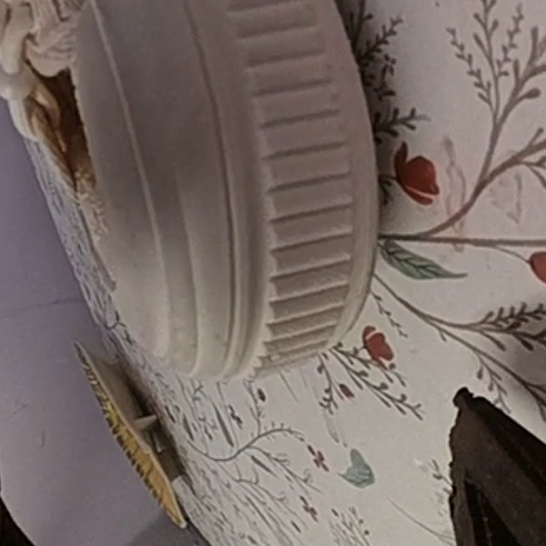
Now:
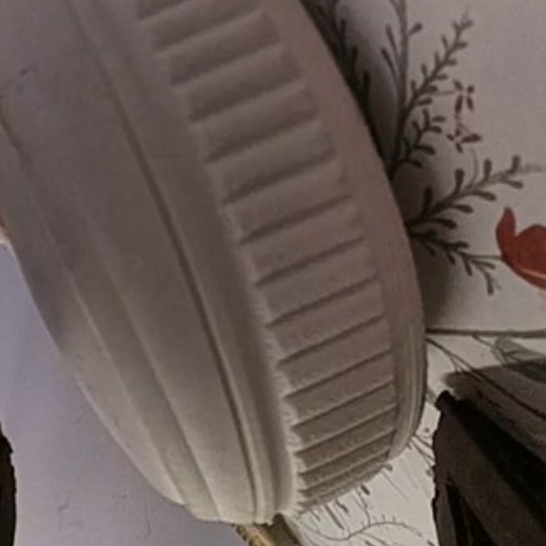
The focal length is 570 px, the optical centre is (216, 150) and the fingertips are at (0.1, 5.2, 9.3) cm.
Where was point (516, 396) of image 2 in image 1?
[393, 290]
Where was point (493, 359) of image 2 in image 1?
[381, 258]
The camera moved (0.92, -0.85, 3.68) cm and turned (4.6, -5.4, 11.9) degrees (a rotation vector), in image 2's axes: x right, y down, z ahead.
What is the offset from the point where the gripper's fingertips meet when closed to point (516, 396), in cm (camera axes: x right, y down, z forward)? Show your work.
Match in image 1: (393, 290)
Lens distortion: too large to triangulate
Depth ≈ 7.5 cm
Right of the camera ≈ 4.7 cm
Down from the camera ≈ 3.9 cm
From the fingertips = (right, down, depth) - fingertips = (4.7, 3.9, 7.5) - (0.1, 5.2, 9.3) = (4.6, -1.3, -1.8) cm
Between the fingers? no
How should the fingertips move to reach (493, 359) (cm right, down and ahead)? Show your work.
Match in image 1: (381, 258)
Lens distortion: too large to triangulate
Depth ≈ 7.7 cm
Right of the camera ≈ 4.3 cm
Down from the camera ≈ 3.2 cm
From the fingertips = (right, down, depth) - fingertips = (4.3, 3.2, 7.7) - (0.1, 5.2, 9.3) = (4.2, -2.0, -1.6) cm
Between the fingers? no
